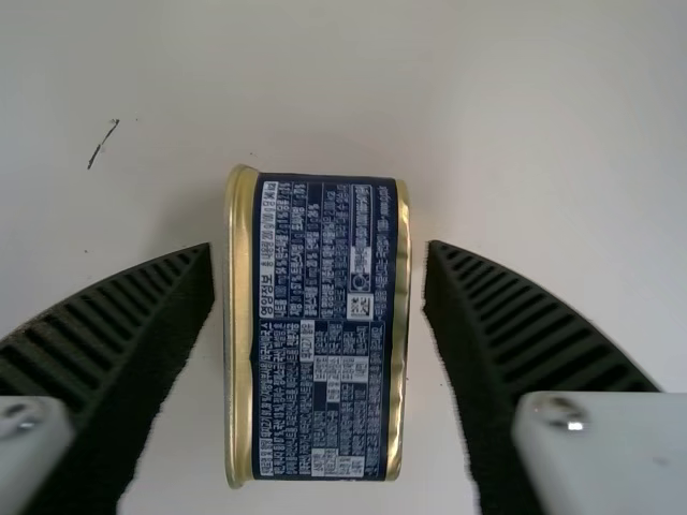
> Along the viewing direction, how far away is the surface at (180, 264)?
11.9 cm
> From this vantage point, how far off is the can near (322, 343)?
12.0 cm
> Which of the two, the surface at (87, 312) or the surface at (17, 247), is further from the camera?
the surface at (17, 247)
> depth of the surface at (483, 274)
11.2 cm
